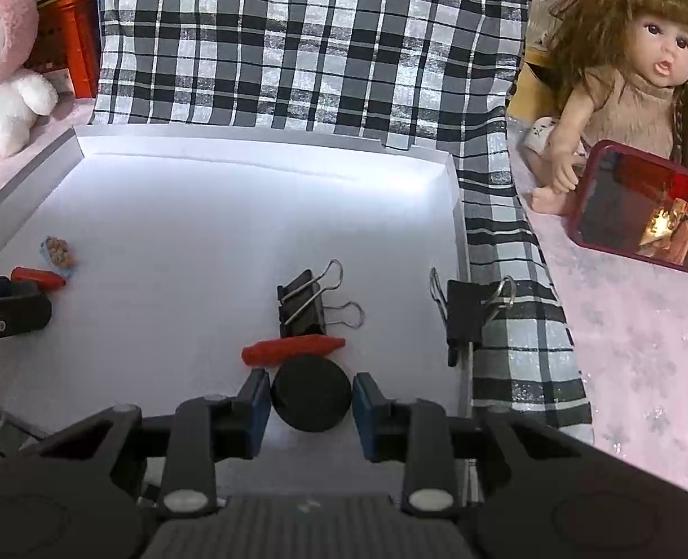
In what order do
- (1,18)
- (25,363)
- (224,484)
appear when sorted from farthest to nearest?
(1,18), (25,363), (224,484)

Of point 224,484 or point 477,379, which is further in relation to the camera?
point 477,379

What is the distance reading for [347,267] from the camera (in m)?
0.229

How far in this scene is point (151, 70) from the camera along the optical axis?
0.330m

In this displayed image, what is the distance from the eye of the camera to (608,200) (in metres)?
0.249

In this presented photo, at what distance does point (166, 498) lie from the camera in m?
0.054

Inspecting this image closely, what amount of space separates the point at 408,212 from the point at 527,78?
0.220m

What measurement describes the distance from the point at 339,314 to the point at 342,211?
81 mm

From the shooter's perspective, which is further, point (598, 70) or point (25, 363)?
point (598, 70)

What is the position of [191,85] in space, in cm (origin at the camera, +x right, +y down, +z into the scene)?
(-13.8, -18.0, 33.9)

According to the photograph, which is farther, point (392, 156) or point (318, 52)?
point (318, 52)

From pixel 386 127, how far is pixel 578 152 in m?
0.162

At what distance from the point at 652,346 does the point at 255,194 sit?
27.8cm

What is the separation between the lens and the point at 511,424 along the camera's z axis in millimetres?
81

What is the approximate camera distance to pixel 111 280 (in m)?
0.212

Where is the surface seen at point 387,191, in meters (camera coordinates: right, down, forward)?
(0.029, -0.059, 0.279)

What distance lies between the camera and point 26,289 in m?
0.189

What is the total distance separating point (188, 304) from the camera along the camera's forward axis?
0.674ft

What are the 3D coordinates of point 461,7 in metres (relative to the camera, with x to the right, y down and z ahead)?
(0.102, -0.224, 0.286)

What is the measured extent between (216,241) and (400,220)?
11.3 centimetres

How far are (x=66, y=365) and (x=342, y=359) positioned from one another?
0.138 meters

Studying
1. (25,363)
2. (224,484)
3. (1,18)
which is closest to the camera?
(224,484)

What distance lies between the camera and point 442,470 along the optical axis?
6.5 centimetres
